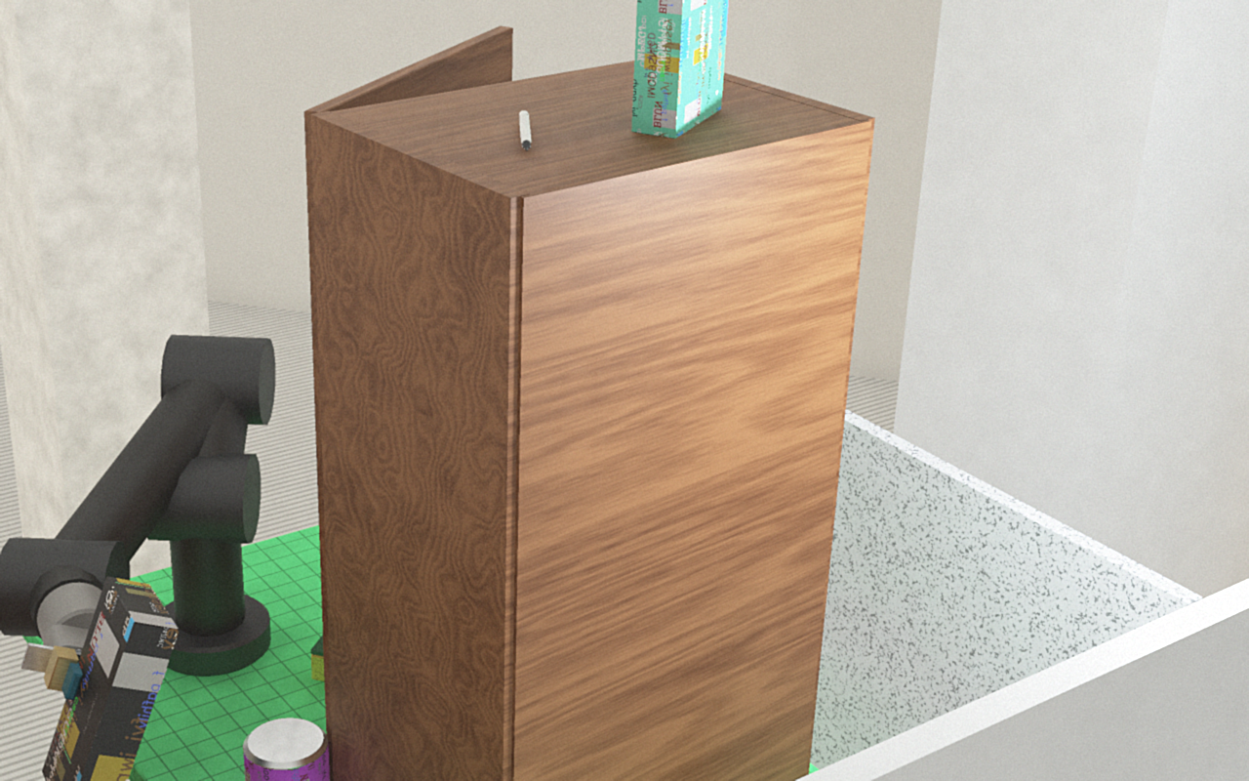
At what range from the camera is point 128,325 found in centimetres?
319.5

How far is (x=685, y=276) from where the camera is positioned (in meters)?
1.288

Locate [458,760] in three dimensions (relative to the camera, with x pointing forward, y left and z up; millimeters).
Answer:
(1392, 132, -295)

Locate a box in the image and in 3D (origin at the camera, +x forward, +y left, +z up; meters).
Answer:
(113, 685), at (1.391, 0.406, -0.235)

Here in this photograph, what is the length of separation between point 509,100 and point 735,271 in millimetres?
232

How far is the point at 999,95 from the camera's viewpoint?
2310mm

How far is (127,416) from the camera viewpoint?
3260 millimetres

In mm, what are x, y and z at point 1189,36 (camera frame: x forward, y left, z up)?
(2115, -684, 428)

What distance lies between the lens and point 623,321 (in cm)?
126.0

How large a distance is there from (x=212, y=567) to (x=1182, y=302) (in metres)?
1.301

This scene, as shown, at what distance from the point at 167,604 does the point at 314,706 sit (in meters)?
0.223

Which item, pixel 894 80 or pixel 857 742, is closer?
pixel 857 742

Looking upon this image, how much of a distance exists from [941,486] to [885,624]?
7.98 inches

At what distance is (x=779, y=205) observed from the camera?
133.0cm

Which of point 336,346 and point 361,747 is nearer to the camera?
point 336,346

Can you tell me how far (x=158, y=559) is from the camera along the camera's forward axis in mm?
3411

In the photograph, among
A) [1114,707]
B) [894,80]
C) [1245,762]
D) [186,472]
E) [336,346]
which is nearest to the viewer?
[1114,707]

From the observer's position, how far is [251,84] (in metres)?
4.870
